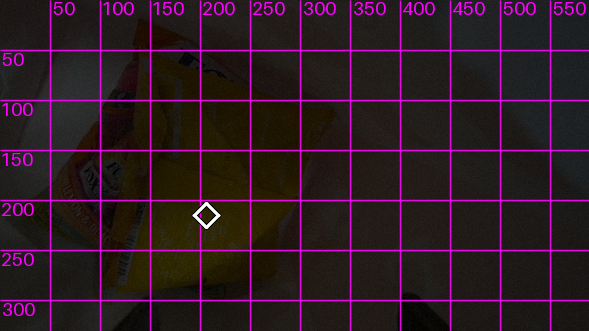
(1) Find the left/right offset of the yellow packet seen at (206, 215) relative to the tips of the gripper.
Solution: 1.9 in left
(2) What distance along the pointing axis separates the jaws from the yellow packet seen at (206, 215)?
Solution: 3.9 in
